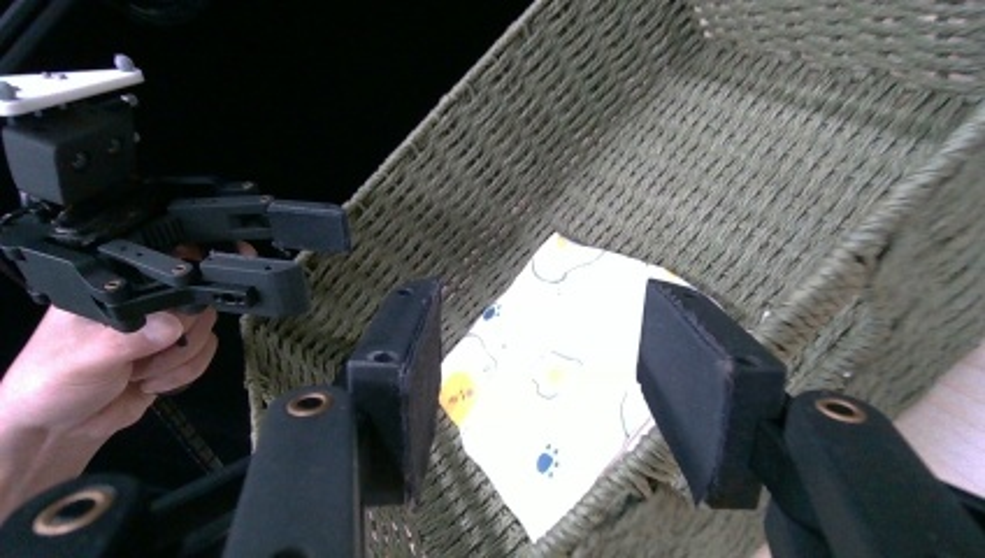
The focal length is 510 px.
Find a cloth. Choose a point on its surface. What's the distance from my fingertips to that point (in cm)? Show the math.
Where the fingertips would meet: at (531, 308), depth ≈ 11.2 cm
Cloth: at (558, 359), depth ≈ 29.3 cm
Ahead = object depth - fingertip depth = 29.3 - 11.2 = 18.1 cm
Right of the fingertips ≈ 3.0 cm
Down from the fingertips ≈ 4.0 cm
Distance = √(ahead² + right² + down²) = √(18.1² + 3.0² + 4.0²) = 18.8 cm
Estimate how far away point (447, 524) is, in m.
0.296
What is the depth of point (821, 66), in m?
0.304
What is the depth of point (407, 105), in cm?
94.4
